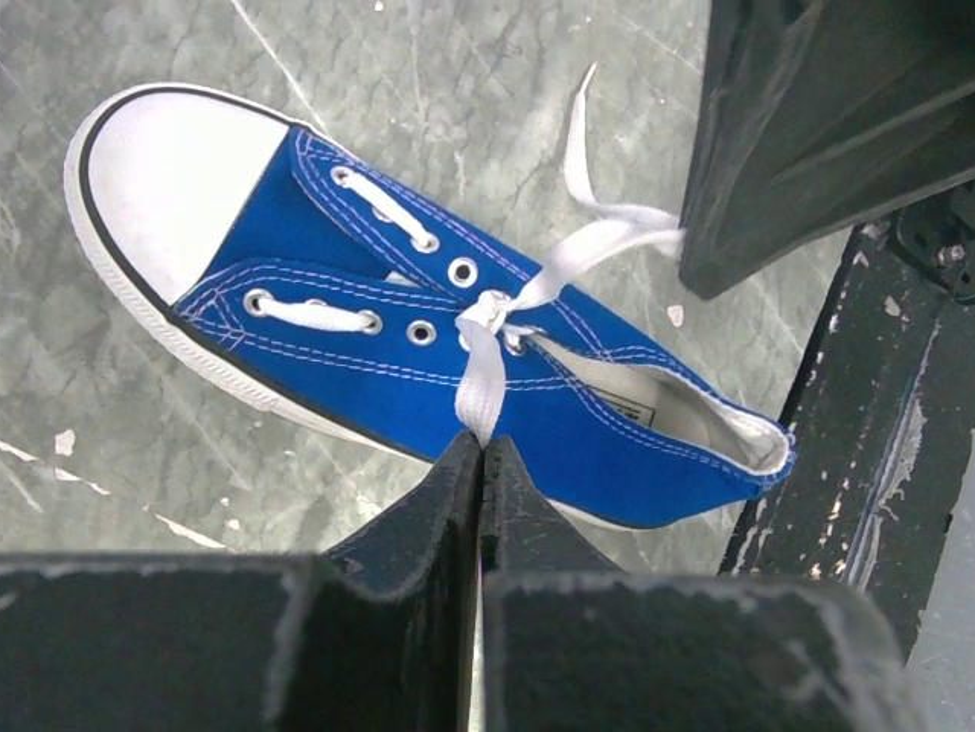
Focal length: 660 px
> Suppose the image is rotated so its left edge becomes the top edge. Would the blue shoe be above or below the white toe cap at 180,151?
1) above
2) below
2
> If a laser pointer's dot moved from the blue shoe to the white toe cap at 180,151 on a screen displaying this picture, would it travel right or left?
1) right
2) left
2
